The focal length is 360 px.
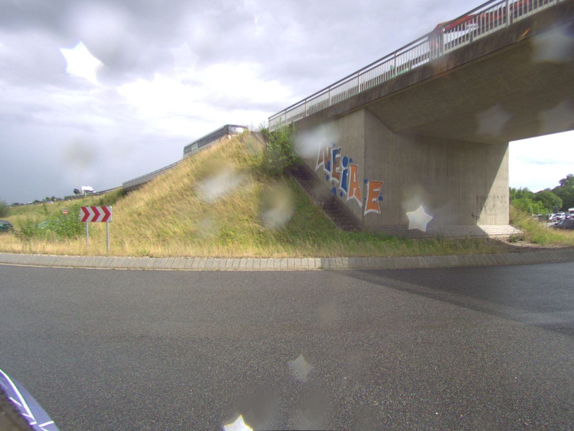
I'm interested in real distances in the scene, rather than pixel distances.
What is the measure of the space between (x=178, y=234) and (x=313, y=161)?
8272 millimetres

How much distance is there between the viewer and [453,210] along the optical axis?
1834 centimetres

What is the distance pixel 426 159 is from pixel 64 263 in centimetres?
1544

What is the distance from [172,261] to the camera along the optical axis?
31.2 ft

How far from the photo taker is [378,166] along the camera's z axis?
15931 mm

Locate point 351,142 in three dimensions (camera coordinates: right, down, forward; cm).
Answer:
(297, -326, 1624)

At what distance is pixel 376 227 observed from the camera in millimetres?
15804

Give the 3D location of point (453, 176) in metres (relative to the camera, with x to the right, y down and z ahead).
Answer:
(8.68, -1.99, 18.35)

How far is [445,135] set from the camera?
16907mm

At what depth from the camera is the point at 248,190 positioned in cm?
1649

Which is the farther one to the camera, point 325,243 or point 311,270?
point 325,243

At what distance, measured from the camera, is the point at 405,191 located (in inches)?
660

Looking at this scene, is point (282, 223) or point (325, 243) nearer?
point (325, 243)

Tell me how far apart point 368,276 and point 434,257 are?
2.62 m

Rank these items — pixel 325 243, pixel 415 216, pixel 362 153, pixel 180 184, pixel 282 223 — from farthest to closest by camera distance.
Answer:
pixel 180 184 → pixel 415 216 → pixel 362 153 → pixel 282 223 → pixel 325 243

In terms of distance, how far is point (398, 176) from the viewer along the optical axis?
16539mm

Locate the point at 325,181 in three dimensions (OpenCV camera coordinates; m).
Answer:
(1.93, -1.66, 18.00)

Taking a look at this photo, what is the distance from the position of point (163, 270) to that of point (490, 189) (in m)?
18.4

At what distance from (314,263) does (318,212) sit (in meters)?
6.23

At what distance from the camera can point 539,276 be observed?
8.03m

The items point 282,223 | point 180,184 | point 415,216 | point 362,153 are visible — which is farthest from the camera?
point 180,184

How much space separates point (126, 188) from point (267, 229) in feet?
182
